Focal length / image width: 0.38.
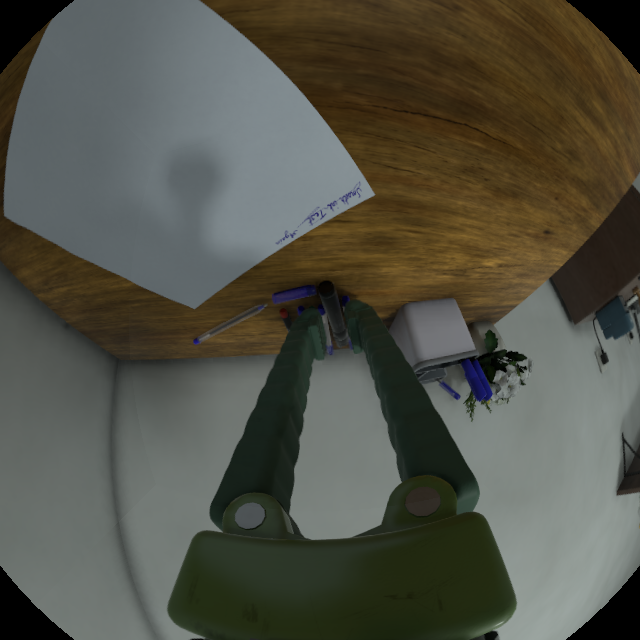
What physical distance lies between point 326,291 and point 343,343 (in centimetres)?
11.9

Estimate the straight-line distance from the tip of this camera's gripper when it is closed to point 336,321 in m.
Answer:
0.026

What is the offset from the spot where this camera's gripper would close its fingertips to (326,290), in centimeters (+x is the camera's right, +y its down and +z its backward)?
(-0.9, -3.2, 2.0)

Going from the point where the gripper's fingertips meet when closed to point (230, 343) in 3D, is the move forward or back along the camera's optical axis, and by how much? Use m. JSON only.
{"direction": "forward", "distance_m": 0.083}

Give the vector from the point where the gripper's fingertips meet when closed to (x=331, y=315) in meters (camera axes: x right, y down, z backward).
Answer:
(-0.003, -0.010, -0.013)

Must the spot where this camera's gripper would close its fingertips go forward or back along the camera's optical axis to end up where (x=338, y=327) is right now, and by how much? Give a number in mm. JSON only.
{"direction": "forward", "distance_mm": 39}

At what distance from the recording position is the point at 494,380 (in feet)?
0.879

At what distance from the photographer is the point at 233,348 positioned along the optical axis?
33.2 centimetres

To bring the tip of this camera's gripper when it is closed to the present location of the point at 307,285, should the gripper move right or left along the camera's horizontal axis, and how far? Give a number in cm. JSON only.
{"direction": "left", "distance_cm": 2.6}

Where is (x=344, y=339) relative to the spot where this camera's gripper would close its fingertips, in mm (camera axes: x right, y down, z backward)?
(16, 19, -71)

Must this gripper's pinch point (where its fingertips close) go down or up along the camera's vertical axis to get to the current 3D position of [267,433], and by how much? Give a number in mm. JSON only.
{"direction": "down", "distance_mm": 40}

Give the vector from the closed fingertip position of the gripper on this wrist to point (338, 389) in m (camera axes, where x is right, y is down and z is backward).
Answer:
(0.013, 0.099, -0.124)

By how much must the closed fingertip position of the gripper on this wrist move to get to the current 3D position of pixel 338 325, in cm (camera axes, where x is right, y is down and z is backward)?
(0.6, 0.0, -3.4)

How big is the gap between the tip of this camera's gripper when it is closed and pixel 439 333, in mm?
121

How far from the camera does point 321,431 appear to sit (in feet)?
1.065

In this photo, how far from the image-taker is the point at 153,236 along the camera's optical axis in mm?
139

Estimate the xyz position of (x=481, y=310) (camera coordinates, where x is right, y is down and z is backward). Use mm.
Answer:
(254, -15, -324)

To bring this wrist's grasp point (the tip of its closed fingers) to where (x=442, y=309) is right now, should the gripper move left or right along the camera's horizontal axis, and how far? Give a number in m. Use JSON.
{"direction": "right", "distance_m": 0.131}
